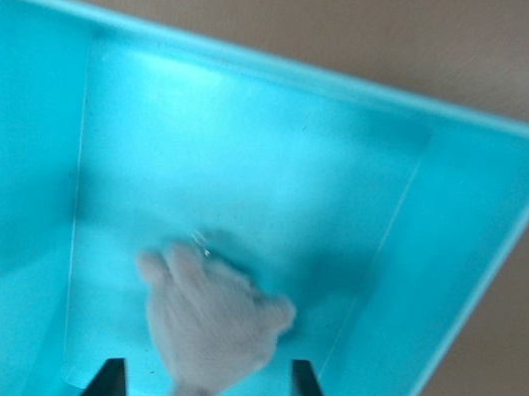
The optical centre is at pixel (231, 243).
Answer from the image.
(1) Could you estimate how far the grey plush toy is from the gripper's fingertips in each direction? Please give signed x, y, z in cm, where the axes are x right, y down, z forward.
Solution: [-0.1, -1.2, 7.6]
